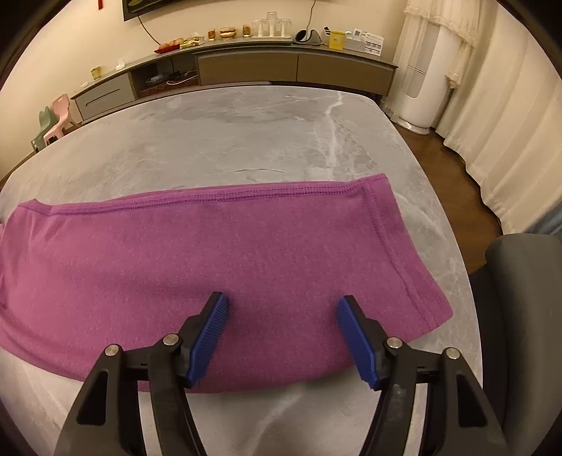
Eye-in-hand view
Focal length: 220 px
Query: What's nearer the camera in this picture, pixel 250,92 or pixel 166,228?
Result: Pixel 166,228 is in front.
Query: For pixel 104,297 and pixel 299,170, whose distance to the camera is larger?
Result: That would be pixel 299,170.
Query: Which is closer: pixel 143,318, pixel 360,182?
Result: Pixel 143,318 is closer.
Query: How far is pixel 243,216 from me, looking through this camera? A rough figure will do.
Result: Maybe 0.14 m.
